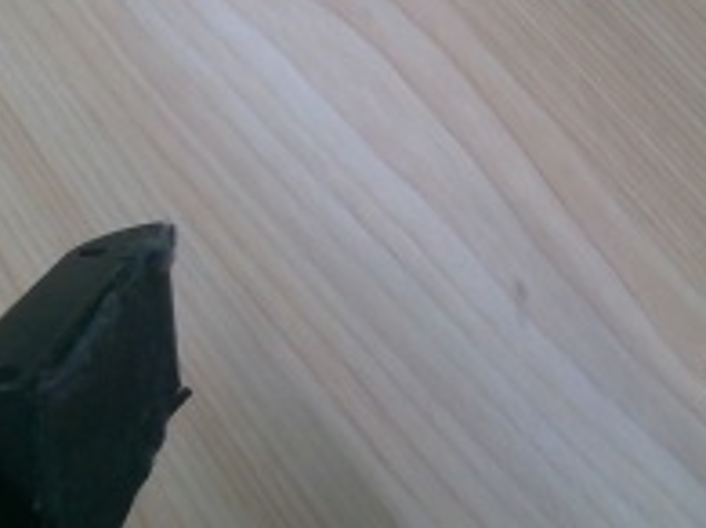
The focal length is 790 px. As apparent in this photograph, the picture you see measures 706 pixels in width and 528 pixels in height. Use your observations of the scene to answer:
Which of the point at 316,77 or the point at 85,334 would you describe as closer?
the point at 85,334

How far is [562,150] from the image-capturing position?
7.62 inches

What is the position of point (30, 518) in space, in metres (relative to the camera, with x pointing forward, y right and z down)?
(0.069, -0.027, 0.021)

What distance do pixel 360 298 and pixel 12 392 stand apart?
0.361ft

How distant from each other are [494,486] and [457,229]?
0.185ft

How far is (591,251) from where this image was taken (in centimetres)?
18.6

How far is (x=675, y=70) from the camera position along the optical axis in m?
0.209

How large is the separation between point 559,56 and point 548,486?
10.8 cm

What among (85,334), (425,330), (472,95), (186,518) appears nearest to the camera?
(85,334)

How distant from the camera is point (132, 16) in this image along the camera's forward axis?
0.181 metres

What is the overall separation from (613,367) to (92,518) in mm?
132

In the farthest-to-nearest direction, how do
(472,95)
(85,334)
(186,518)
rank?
(472,95) → (186,518) → (85,334)

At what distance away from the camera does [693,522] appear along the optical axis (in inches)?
6.71

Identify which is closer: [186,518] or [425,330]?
[186,518]

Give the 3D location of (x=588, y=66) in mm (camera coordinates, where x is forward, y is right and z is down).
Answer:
(203, 62, -52)

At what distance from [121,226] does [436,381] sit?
0.242ft

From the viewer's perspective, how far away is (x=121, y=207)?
0.548 feet

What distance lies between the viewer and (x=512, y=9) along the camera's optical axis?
8.00 inches

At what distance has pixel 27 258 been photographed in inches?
6.31

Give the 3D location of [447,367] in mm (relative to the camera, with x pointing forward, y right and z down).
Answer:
(170, 20, 22)

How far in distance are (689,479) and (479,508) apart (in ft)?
0.162

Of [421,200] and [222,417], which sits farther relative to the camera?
[421,200]

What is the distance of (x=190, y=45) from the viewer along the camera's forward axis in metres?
0.181
